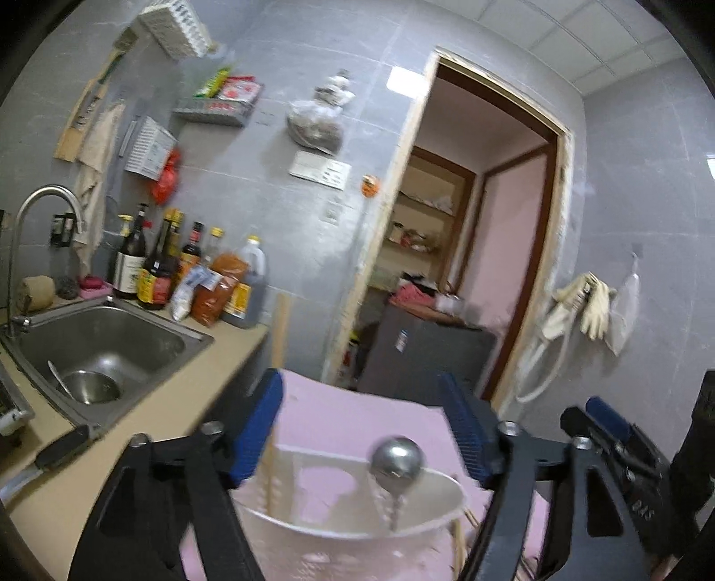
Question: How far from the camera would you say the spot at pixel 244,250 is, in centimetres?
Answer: Looks like 71.1 cm.

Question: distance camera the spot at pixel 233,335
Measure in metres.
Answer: Looks like 0.646 m.

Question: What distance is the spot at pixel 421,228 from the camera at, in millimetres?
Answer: About 2192 mm from the camera.

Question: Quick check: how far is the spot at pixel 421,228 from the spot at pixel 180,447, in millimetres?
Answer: Approximately 2298 mm.

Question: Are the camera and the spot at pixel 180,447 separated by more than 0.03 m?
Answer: Yes.

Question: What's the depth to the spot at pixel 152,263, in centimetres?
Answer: Its depth is about 54.8 cm.

